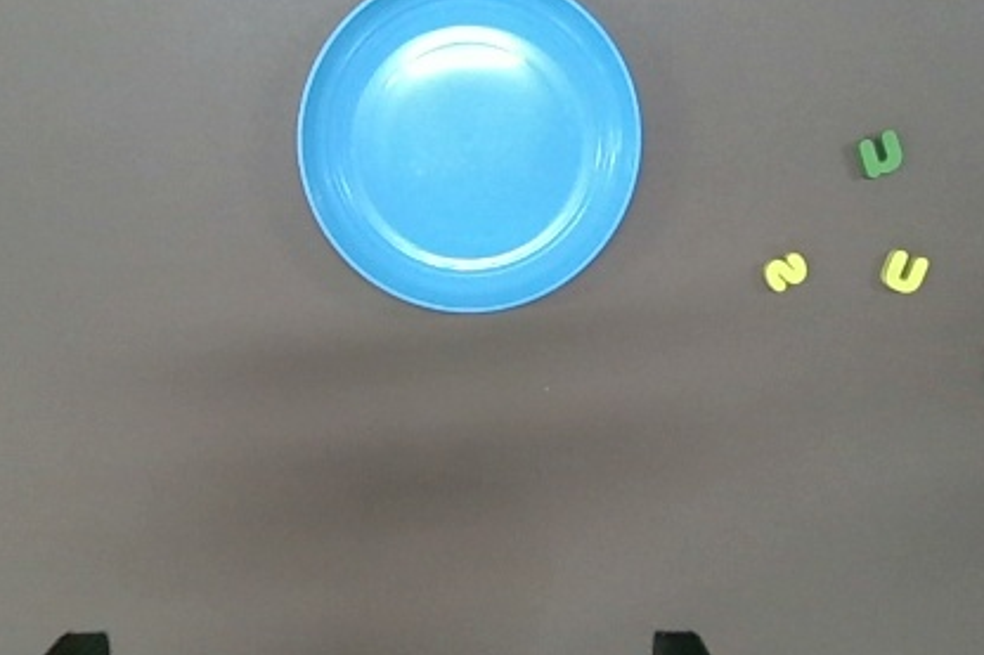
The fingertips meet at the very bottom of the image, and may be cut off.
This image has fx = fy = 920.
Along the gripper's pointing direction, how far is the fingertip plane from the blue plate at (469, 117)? 0.391 m ahead.
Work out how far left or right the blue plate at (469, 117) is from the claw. That's 0.025 m right.
